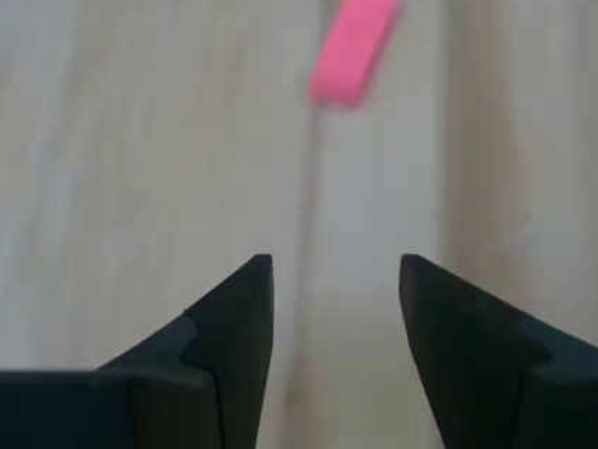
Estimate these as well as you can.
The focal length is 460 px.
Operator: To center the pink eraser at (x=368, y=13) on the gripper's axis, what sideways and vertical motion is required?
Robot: 1.7 cm right / 6.1 cm up
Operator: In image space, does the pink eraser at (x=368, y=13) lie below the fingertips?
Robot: no
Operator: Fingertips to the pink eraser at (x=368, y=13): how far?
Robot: 11.3 cm
